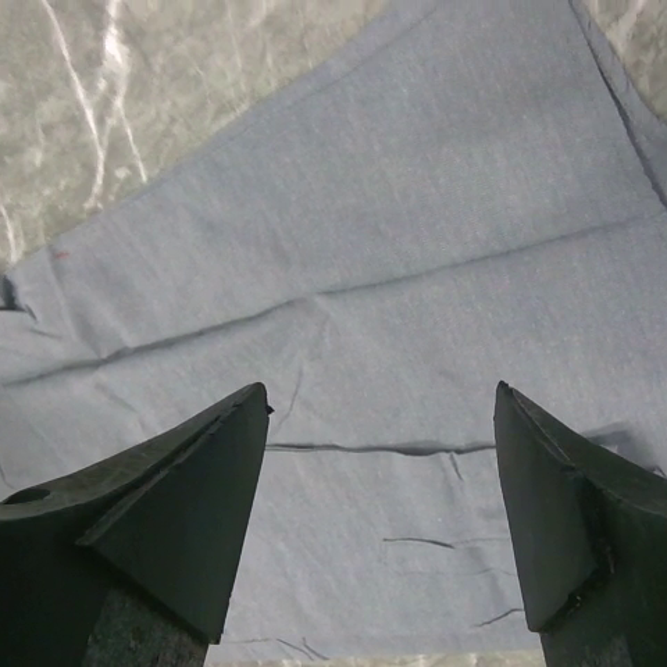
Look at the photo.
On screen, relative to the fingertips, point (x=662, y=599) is lower.
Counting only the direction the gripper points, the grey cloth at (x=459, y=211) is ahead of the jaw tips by 109 mm.
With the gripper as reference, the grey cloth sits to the right.
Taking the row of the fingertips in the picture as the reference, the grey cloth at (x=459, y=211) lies above it.
